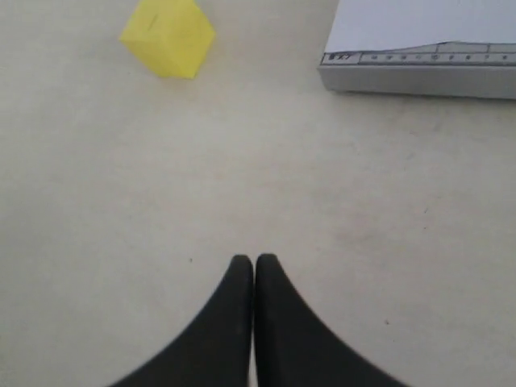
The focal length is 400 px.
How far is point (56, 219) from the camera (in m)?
0.428
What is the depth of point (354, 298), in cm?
26.3
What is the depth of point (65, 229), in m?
0.414
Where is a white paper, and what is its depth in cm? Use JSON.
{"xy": [366, 24], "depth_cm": 30.3}
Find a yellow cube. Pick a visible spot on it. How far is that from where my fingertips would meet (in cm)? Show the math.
Where the fingertips would meet: pixel (254, 284), depth ≈ 12.1 cm
Yellow cube: pixel (169, 34), depth ≈ 38.7 cm
Forward = object depth − fingertip depth = 38.7 − 12.1 = 26.6 cm
Right of the fingertips ≈ -8.2 cm
Down from the fingertips ≈ -16.7 cm
Distance = √(forward² + right² + down²) = √(26.6² + (-8.2)² + (-16.7)²) = 32.5 cm
